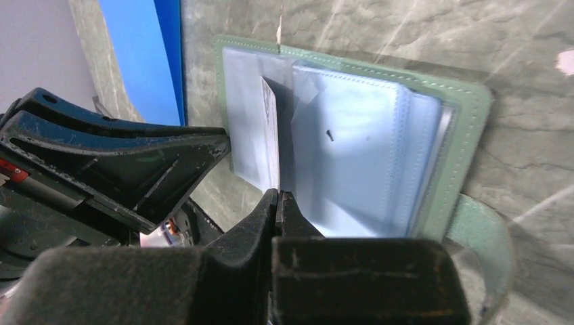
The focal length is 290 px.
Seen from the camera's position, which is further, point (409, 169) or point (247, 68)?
point (247, 68)

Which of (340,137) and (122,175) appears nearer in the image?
(340,137)

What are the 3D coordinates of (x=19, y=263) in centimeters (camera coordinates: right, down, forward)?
(-16.5, 6.2, 17.6)

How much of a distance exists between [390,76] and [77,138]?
0.168m

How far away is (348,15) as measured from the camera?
0.396 ft

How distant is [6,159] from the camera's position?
0.468 feet

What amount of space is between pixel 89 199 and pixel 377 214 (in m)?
0.163

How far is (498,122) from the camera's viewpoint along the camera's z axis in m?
0.095

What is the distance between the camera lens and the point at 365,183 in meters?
0.140

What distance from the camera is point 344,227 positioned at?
162 mm

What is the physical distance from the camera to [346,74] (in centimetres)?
12.8

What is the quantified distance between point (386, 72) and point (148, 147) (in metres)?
0.146

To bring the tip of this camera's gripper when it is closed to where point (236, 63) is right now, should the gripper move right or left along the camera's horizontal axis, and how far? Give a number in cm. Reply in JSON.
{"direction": "left", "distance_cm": 3.0}

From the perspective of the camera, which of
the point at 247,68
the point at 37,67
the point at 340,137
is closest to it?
the point at 340,137

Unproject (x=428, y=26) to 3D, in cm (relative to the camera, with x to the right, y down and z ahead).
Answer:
(4.7, -4.6, 10.0)

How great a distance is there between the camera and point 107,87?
0.468 metres

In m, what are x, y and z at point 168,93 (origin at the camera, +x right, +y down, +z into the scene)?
(-0.112, -0.061, 0.265)

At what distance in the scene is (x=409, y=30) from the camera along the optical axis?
10.5cm

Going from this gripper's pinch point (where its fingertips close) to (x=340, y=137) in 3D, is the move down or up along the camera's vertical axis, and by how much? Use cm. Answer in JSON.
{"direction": "up", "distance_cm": 3.0}

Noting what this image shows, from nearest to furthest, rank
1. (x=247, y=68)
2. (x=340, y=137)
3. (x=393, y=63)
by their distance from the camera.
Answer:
(x=393, y=63)
(x=340, y=137)
(x=247, y=68)

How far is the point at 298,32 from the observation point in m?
0.143

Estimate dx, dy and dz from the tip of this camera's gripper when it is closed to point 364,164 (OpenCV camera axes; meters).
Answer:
(0.039, -0.017, -0.013)

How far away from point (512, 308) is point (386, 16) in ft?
0.402

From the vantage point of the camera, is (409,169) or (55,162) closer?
(409,169)

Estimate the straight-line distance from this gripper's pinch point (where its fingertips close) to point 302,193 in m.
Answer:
0.033

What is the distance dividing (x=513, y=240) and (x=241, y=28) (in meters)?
0.168

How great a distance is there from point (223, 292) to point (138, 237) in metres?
0.185
